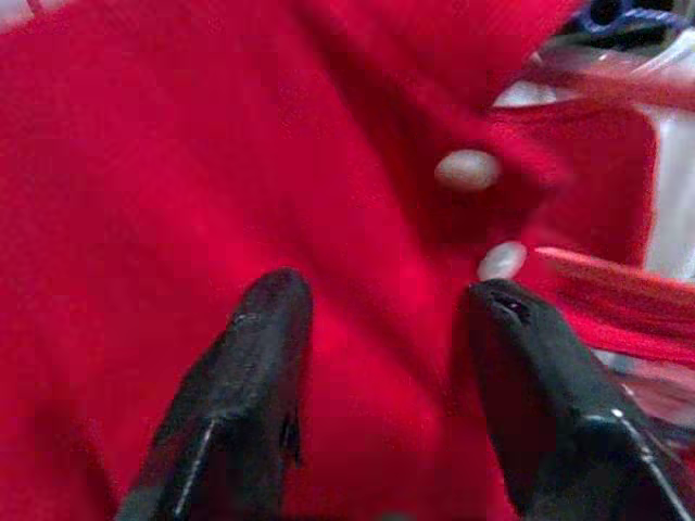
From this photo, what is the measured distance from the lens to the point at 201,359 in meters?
0.066

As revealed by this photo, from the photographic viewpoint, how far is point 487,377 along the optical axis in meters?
0.078

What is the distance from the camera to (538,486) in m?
0.064

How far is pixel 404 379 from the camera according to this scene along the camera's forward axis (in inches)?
4.30

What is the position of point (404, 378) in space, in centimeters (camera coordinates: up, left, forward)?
(-2.9, -1.3, 10.9)

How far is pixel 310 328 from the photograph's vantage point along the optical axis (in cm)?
8.5

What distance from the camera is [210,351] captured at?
68 mm

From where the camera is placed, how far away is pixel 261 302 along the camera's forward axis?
3.12 inches

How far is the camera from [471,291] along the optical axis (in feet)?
0.312

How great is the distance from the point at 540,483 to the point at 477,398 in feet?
0.099

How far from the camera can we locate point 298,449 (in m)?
0.069

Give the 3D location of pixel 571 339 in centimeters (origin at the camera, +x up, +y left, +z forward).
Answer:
(-1.2, -3.5, 6.9)

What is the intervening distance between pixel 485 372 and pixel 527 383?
13 millimetres

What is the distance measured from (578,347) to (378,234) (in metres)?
0.049

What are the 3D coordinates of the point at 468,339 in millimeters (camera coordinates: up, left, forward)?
(-16, -25, 92)

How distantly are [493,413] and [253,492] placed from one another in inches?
1.60
